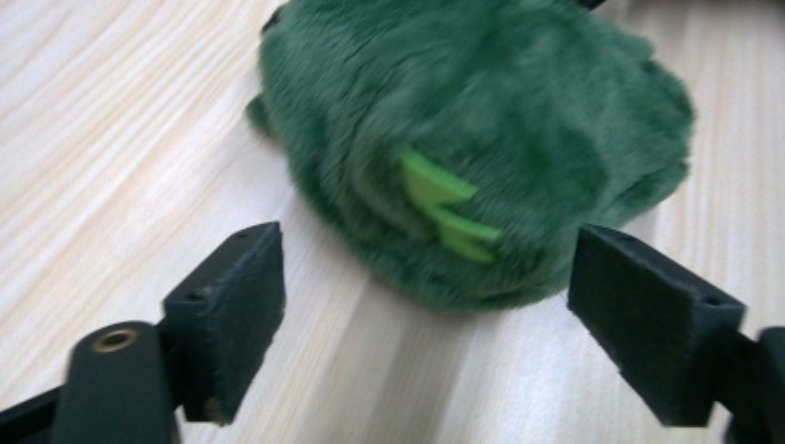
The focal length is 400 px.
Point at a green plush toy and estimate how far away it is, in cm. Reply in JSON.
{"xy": [478, 121], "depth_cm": 11.6}
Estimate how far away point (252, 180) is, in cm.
16.5
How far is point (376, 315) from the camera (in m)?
0.145
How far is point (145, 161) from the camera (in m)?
0.165
